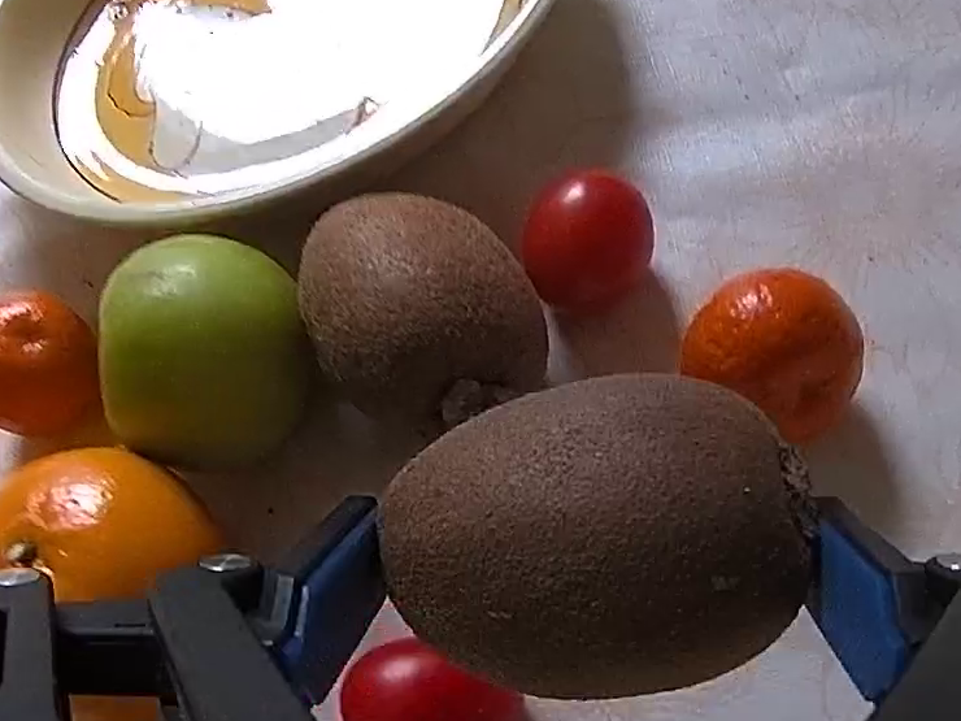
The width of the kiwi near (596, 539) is 0.057 metres.
